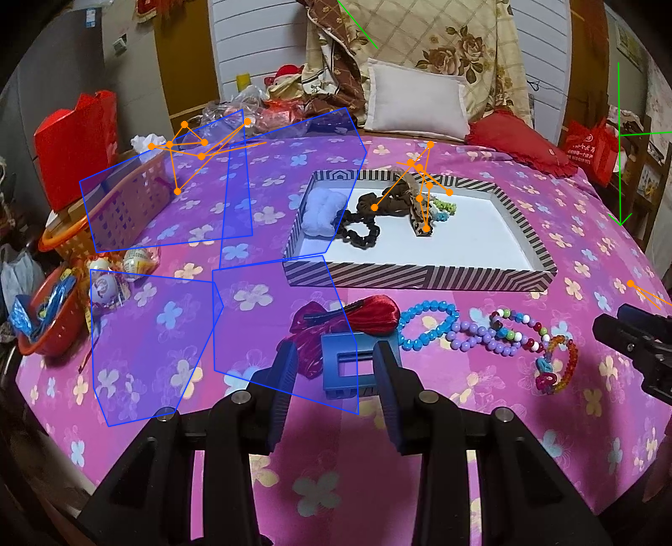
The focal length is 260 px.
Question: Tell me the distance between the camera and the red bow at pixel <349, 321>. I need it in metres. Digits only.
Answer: 0.207

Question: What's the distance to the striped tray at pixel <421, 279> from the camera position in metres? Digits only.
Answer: 0.255

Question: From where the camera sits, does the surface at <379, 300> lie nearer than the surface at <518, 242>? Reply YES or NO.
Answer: YES.

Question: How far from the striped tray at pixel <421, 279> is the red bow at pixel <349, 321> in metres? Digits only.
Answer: 0.097

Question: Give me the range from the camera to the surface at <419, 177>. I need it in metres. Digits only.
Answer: 0.392

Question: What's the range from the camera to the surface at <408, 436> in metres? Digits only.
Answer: 0.063

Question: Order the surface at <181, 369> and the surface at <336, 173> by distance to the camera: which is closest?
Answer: surface at <181, 369>

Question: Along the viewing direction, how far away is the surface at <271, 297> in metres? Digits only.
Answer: 0.274

